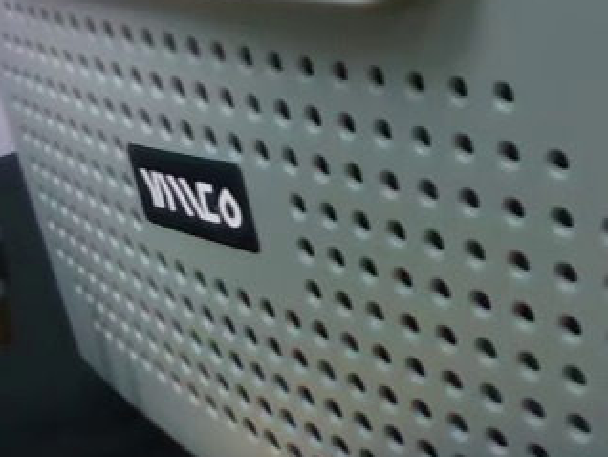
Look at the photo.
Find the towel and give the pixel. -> towel not found
